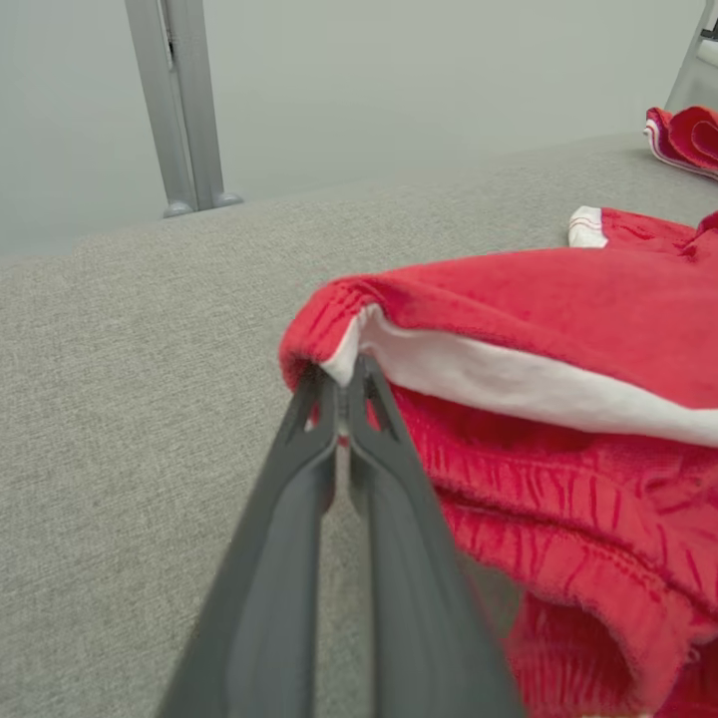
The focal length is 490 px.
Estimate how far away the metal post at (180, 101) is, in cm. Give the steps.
True size: about 7.8 cm
Opposite edges: (148, 108), (212, 96)
Size in the image = sqrt((212 - 148)^2 + (108 - 96)^2) = 65 px
Distance from the camera = focal length * true size / size in the image = 490 * 7.8 / 65 = 58.8 cm
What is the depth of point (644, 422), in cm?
11.5
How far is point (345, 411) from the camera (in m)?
0.090
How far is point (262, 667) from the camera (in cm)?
5.3
